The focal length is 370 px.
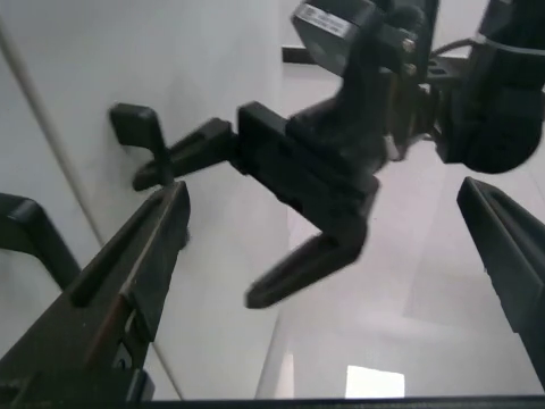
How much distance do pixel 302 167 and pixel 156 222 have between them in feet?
0.378

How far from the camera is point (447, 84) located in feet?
0.787

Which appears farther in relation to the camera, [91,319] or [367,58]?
[367,58]

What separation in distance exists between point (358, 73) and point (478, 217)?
102 millimetres

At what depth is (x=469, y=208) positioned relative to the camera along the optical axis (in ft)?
0.379

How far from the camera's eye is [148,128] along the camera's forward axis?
0.583 feet

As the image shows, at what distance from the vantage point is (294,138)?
0.206 meters

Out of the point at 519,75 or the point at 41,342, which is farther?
the point at 519,75

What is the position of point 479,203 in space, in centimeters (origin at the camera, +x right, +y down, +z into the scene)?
(6.2, 0.0, 10.7)

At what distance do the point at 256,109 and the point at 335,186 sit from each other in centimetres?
6.8

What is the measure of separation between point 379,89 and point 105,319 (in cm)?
16.1

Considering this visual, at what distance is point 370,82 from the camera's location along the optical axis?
0.598 feet

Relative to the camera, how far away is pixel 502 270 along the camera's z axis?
95 mm

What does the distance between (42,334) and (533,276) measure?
4.10 inches

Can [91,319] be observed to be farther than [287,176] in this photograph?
No

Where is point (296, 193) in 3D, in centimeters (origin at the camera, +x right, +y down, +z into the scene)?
(1.4, -0.6, 21.6)

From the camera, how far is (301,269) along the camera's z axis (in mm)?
201

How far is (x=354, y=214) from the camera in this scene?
0.196 m

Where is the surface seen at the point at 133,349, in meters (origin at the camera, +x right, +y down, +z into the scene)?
(-0.031, 0.032, 0.085)

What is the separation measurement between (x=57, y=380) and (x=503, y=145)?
263 mm

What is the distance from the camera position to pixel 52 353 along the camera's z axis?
0.069 meters
